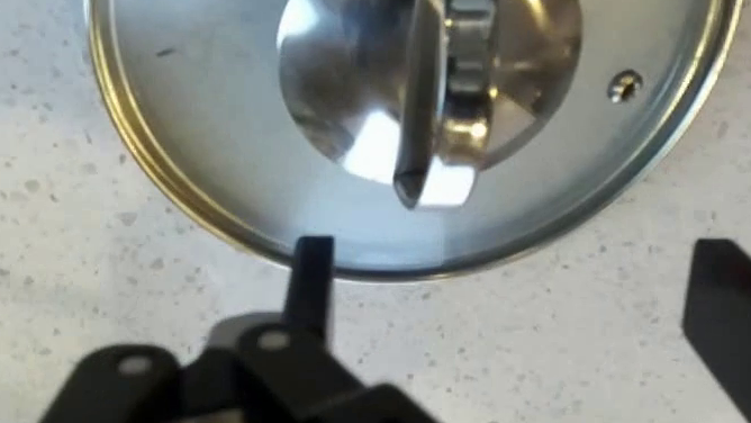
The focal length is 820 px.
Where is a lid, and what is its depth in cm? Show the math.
Pixel: (218, 60)
Edge pixels: (90, 29), (734, 29)
Apparent span = 734 - 90 = 644 px
Real span ≈ 17.3 cm
Distance = focal length · real span / apparent span = 820 · 17.3 / 644 = 22.0 cm
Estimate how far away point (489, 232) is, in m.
0.268
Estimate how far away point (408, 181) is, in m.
0.194
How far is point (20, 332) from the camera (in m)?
0.281
